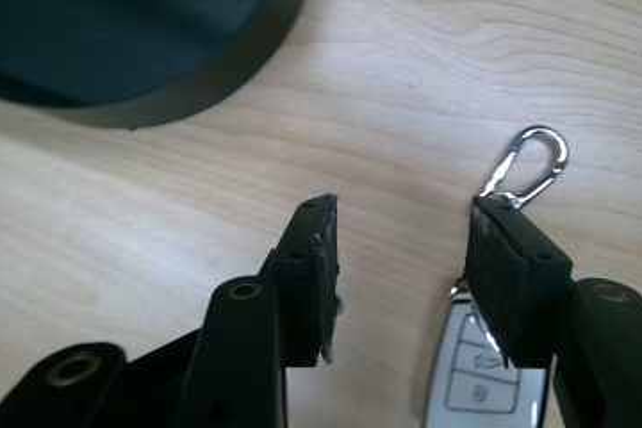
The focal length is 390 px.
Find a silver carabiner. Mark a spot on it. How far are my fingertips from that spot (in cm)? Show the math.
Where the fingertips would meet: pixel (402, 236), depth ~ 11.2 cm
Silver carabiner: pixel (557, 164), depth ~ 14.9 cm
Ahead = object depth - fingertip depth = 14.9 - 11.2 = 3.7 cm
Right of the fingertips ~ 6.2 cm
Down from the fingertips ~ -2.5 cm
Distance = sqrt(ahead**2 + right**2 + down**2) = sqrt(3.7**2 + 6.2**2 + (-2.5)**2) = 7.6 cm
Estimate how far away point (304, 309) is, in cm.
7.4
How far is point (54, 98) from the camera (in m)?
0.148
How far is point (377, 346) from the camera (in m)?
0.150
